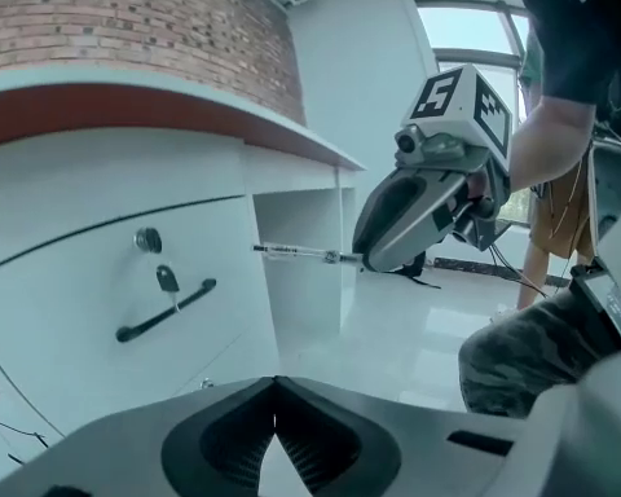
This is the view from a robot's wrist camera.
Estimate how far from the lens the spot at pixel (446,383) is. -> About 58.4 cm
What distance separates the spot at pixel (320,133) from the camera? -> About 176.9 cm
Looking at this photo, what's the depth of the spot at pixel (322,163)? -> About 60.3 cm
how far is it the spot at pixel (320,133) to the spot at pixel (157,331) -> About 201.3 cm
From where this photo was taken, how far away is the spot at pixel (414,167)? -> About 18.4 cm
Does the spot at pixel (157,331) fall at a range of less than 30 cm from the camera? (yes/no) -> Yes
